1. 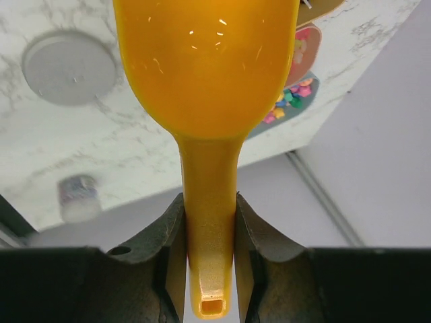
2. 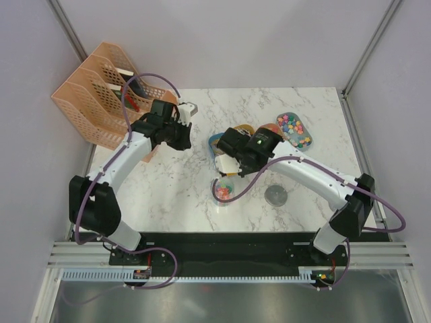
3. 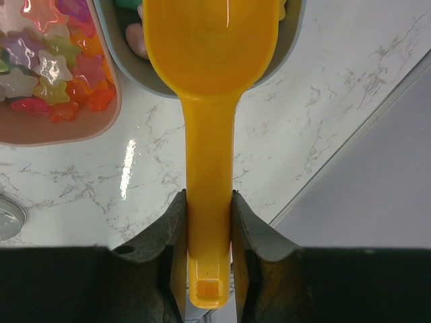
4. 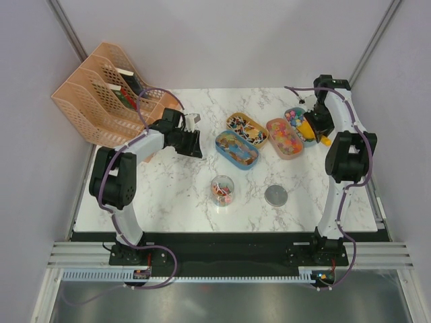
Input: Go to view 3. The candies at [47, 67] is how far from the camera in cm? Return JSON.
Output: {"answer_cm": 15.9}
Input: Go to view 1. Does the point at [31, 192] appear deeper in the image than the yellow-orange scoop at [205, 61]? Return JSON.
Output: {"answer": true}
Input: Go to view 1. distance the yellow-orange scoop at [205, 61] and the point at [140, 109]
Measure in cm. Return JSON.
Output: {"answer_cm": 30.2}
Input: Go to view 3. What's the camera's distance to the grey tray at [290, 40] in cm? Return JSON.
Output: {"answer_cm": 14.9}
